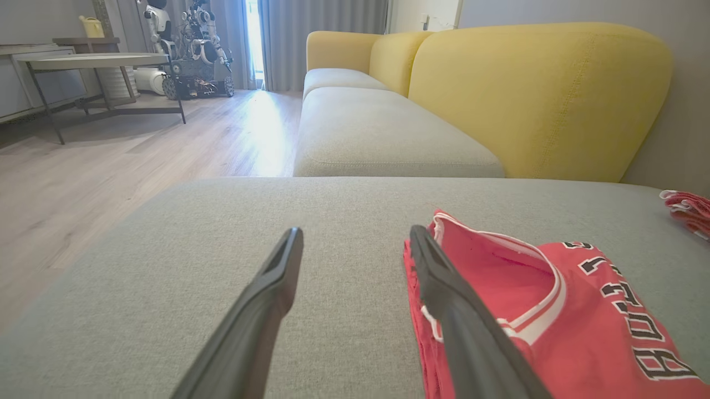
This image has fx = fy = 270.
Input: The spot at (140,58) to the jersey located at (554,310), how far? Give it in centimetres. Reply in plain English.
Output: A string stretched from the spot at (140,58) to the jersey located at (554,310) would measure 237.2 centimetres.
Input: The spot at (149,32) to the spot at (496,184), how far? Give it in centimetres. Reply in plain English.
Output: A string stretched from the spot at (149,32) to the spot at (496,184) would measure 385.9 centimetres.
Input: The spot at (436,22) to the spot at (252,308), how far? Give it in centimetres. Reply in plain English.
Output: A string stretched from the spot at (436,22) to the spot at (252,308) would measure 239.3 centimetres.
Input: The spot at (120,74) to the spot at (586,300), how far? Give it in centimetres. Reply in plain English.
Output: A string stretched from the spot at (120,74) to the spot at (586,300) would measure 345.9 centimetres.
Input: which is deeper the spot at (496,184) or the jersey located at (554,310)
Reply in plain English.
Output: Measured from the camera, the farther of the spot at (496,184) and the jersey located at (554,310) is the spot at (496,184).
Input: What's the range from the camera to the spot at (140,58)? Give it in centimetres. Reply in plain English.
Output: Relative to the camera, the spot at (140,58) sits at a depth of 167.5 centimetres.
